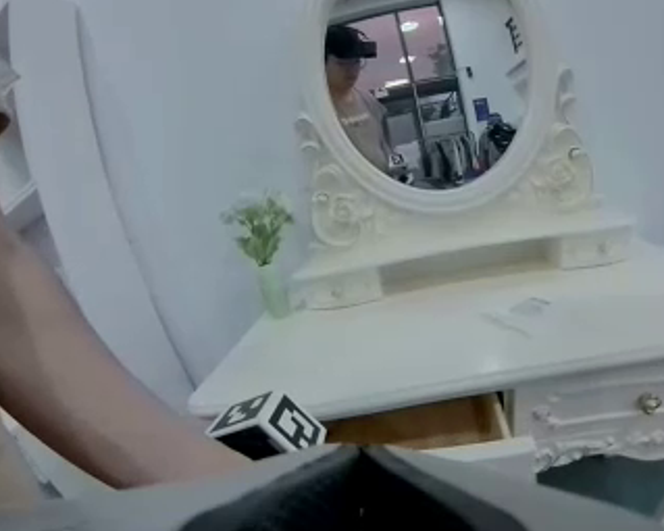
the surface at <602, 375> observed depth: 31.2 cm
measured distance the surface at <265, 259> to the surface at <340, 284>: 17.7 cm
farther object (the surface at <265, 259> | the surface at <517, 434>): The surface at <265, 259>
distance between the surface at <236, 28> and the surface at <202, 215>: 51.0 cm
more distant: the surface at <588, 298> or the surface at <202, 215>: The surface at <202, 215>
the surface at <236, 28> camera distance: 69.4 cm
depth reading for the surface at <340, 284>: 66.2 cm
